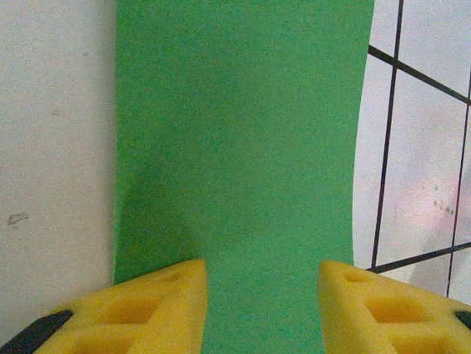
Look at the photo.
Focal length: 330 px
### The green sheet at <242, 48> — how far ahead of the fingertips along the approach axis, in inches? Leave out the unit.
1.4

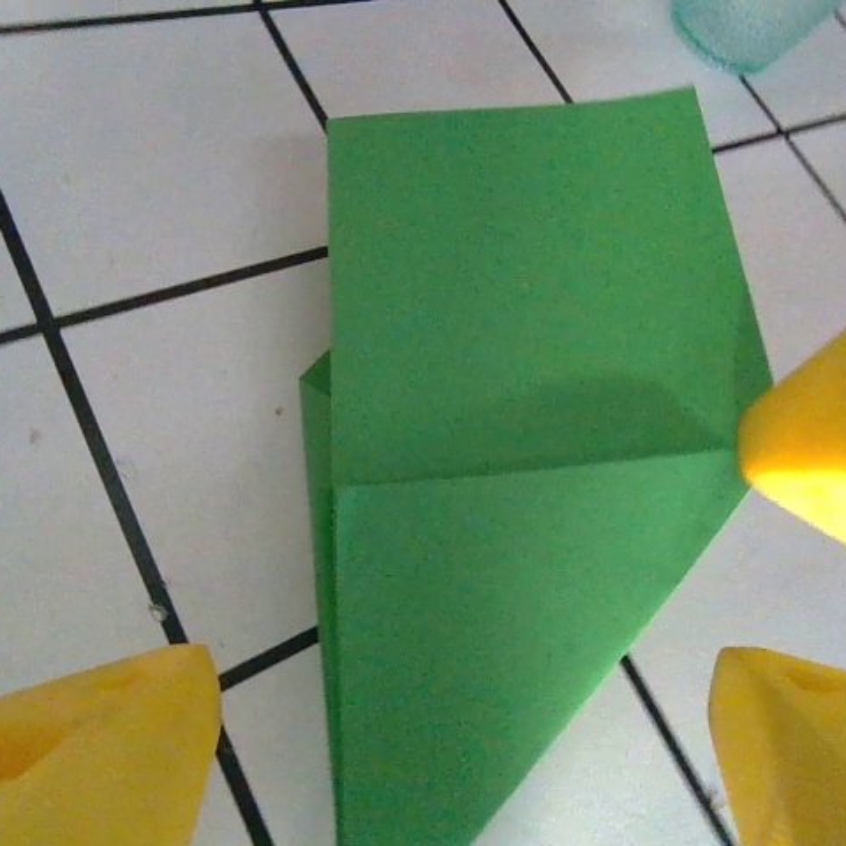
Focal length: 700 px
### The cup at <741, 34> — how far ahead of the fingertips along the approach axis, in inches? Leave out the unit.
10.5

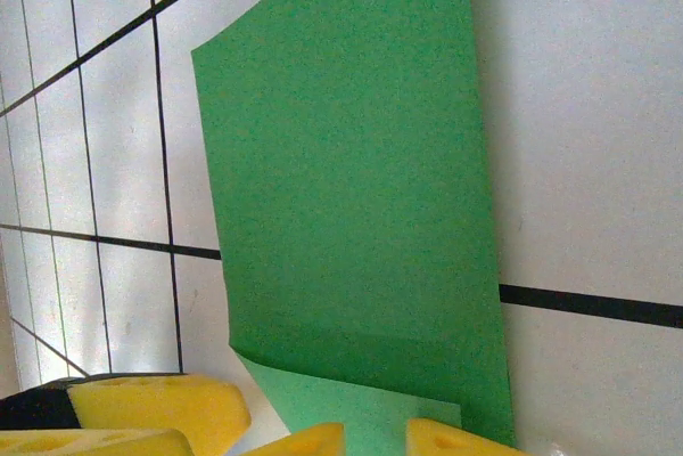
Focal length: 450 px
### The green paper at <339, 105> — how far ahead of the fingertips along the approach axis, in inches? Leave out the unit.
2.4

